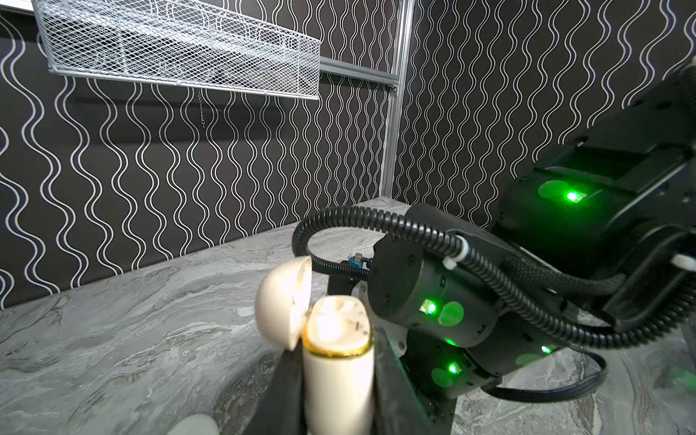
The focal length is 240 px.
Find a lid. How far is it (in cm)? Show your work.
Position in the image: (284, 293)
Edges: (256, 294), (308, 305)
Size in the image = sqrt((308 - 256)^2 + (305 - 294)^2) = 53 px
True size: about 1.7 cm
Depth = focal length * true size / size in the image = 240 * 1.7 / 53 = 7.7 cm
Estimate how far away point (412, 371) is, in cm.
17.6
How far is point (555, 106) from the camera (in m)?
0.58
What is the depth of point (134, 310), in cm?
36.8
